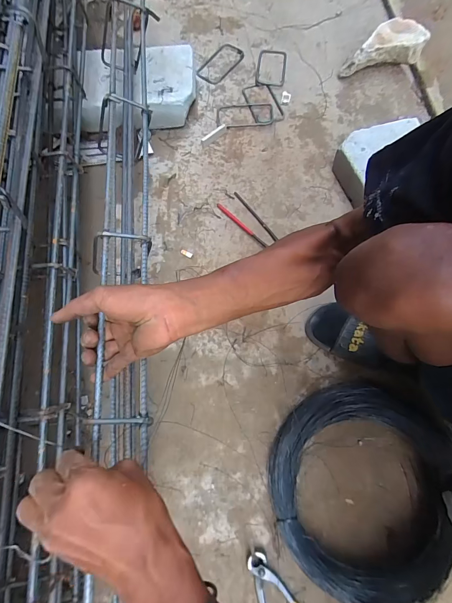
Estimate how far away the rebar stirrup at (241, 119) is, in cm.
82.1
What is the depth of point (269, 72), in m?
0.878
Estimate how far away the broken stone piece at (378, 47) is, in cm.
82.3
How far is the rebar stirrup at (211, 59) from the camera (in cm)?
89.2
